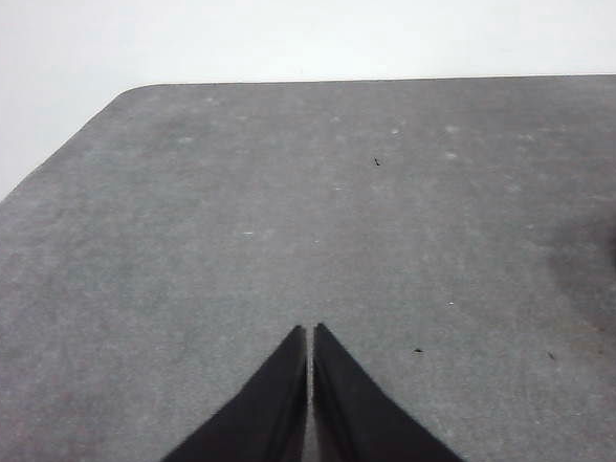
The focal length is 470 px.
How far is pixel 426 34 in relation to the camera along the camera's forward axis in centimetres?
65.0

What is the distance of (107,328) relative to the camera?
0.29 meters

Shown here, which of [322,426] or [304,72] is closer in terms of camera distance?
[322,426]

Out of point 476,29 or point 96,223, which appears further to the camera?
point 476,29

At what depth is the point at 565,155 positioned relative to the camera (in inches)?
18.51

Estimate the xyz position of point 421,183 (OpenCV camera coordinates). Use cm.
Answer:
(10.3, -4.3, 43.0)

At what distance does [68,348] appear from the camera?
10.98 inches

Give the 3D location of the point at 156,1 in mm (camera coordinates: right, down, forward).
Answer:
(-201, -305, 633)

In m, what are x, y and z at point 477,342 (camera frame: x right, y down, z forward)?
(0.097, 0.064, 0.274)

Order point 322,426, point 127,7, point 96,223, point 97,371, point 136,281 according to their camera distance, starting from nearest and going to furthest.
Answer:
1. point 322,426
2. point 97,371
3. point 136,281
4. point 96,223
5. point 127,7

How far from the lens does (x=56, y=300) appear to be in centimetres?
31.3

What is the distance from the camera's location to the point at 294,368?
0.322ft

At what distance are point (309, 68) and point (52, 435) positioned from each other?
0.57 metres

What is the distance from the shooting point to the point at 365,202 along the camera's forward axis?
1.333 feet

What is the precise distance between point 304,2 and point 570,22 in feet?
1.18

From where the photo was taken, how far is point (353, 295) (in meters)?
0.31

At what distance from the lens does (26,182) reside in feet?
1.49

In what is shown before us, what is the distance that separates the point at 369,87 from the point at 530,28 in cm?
22.9

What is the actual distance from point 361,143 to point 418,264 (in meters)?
0.21

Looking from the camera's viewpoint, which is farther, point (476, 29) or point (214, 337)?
point (476, 29)

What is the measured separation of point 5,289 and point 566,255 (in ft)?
1.27

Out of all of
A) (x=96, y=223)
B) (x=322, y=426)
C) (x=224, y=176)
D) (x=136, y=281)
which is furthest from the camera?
(x=224, y=176)

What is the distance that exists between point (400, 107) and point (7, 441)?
1.706ft
